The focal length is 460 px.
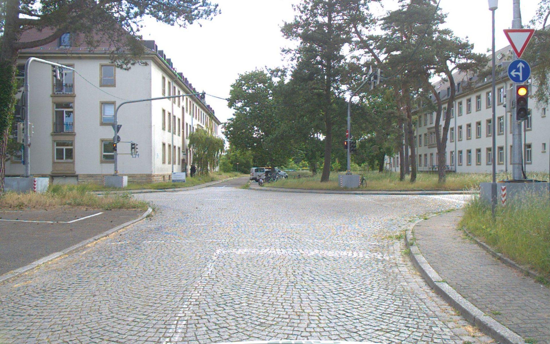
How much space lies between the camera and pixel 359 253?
347 inches

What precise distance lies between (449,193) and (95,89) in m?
33.3

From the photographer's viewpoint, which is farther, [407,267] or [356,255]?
[356,255]

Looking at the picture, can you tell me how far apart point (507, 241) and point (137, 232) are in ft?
28.1

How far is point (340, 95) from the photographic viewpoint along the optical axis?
43177mm

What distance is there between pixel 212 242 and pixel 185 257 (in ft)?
5.14

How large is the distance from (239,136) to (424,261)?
163 feet

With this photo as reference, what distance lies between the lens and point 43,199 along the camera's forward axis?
1882 cm

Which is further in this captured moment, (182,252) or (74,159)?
(74,159)

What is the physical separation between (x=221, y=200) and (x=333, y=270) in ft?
54.7

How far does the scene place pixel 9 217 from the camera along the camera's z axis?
14.2m

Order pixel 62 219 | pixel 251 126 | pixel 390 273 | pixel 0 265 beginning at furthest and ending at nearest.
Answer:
pixel 251 126, pixel 62 219, pixel 0 265, pixel 390 273

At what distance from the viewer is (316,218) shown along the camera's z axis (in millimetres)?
14627

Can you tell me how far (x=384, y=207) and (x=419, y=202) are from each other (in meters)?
3.72

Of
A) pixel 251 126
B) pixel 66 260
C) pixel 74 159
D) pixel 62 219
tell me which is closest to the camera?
pixel 66 260

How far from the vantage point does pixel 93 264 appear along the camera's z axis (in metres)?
7.96

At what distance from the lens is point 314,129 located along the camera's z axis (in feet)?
136

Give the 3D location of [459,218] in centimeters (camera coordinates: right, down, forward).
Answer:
(557, 146, 1433)

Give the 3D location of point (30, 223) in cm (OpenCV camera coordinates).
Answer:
(-702, 147, 1304)

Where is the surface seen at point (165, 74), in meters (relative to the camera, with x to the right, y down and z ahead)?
(-12.50, -9.93, 50.83)

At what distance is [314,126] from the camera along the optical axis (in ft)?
135

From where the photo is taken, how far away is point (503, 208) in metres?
10.4
